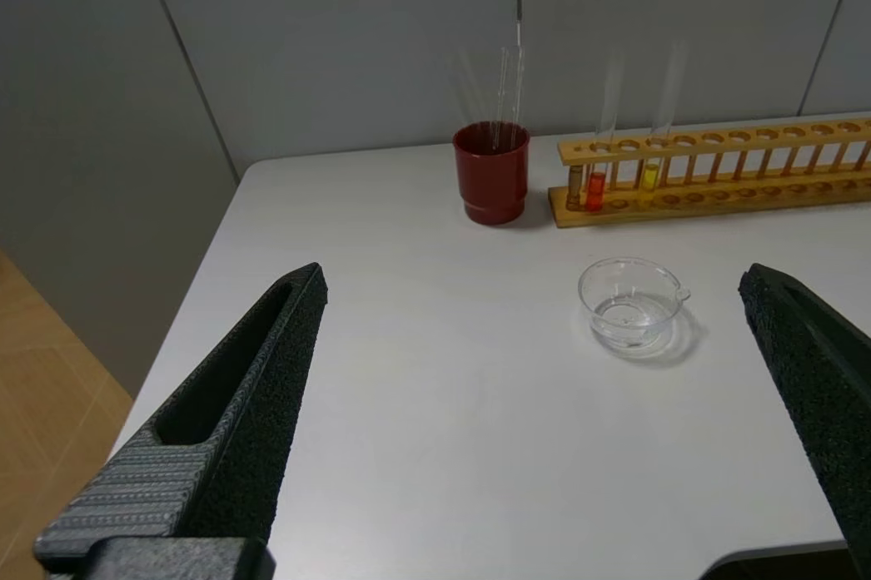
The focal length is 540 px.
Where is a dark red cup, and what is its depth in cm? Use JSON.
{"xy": [492, 167], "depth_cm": 54.1}
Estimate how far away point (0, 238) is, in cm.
84.2
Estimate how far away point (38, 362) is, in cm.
152.4
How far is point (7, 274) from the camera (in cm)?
183.0
